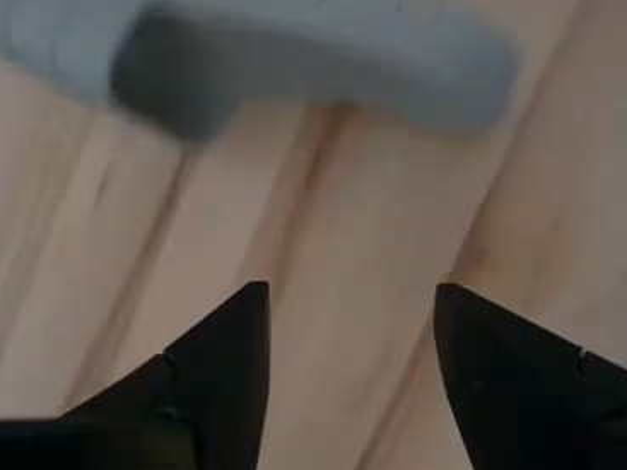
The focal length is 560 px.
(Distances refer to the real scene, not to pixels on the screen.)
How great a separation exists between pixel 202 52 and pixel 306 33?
0.043 m

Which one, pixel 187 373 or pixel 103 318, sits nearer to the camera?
pixel 187 373

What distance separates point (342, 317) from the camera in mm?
264

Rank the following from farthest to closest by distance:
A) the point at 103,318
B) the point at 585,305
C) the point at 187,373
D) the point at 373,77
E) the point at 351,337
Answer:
the point at 103,318 > the point at 351,337 > the point at 585,305 > the point at 373,77 > the point at 187,373

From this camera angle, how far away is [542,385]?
0.067 metres

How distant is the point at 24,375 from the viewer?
0.310 meters

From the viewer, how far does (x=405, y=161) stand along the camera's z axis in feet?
0.844

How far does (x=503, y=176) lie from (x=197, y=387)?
21.0cm

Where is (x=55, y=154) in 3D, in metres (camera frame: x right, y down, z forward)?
(-0.146, -0.045, 0.308)

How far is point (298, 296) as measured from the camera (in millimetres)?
269

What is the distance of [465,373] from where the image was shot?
3.57 inches

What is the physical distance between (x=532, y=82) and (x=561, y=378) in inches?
8.13

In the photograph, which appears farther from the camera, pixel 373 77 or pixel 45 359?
pixel 45 359

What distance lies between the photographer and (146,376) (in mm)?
68

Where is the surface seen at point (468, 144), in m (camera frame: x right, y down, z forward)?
(0.070, -0.041, 0.250)

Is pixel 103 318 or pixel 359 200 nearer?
pixel 359 200

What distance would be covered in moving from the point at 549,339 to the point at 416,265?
0.579 feet

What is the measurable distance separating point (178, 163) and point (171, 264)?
53 mm

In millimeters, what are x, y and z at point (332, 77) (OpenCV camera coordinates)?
(6, -55, 192)

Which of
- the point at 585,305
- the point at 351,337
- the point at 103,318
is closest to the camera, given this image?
the point at 585,305

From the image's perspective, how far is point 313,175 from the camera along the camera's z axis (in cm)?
26.9

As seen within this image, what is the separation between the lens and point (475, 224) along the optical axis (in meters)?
0.249

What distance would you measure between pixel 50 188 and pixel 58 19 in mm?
143
